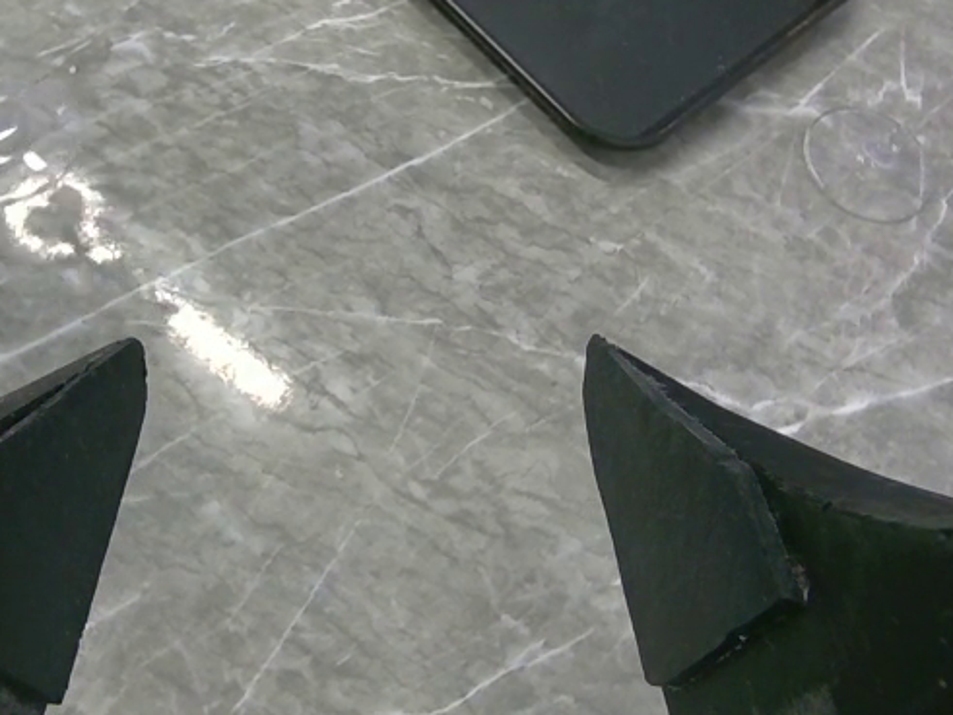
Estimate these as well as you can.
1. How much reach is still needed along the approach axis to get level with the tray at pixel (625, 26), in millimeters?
325 millimeters more.
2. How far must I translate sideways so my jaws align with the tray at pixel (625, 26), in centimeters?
About 14.7 centimeters right, I think.
